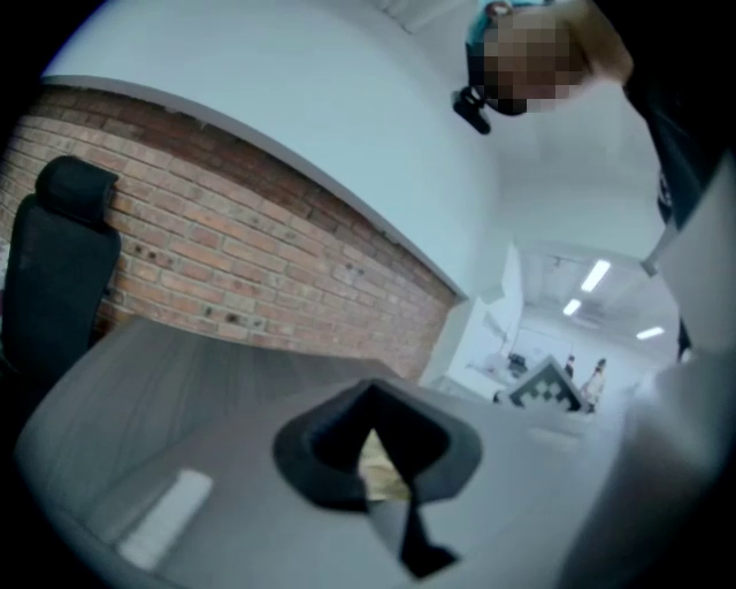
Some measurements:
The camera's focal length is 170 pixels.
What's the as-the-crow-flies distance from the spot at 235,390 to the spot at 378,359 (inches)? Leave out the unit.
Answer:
31.6
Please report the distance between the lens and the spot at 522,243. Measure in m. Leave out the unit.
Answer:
1.246
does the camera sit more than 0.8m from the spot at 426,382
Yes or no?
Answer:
Yes.
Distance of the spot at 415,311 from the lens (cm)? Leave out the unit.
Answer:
112.0
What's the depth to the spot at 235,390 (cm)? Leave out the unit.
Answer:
33.3
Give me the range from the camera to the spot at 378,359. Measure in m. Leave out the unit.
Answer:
1.015
